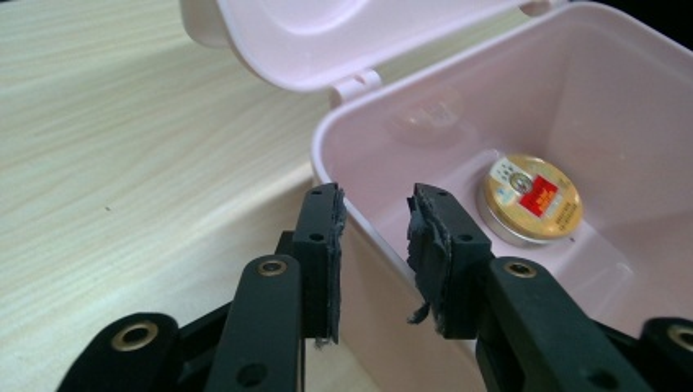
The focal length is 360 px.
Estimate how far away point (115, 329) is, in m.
0.058
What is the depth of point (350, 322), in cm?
17.8
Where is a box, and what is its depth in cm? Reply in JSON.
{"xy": [569, 93], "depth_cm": 24.0}
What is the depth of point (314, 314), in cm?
7.6
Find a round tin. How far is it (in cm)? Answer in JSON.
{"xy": [528, 198], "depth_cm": 24.8}
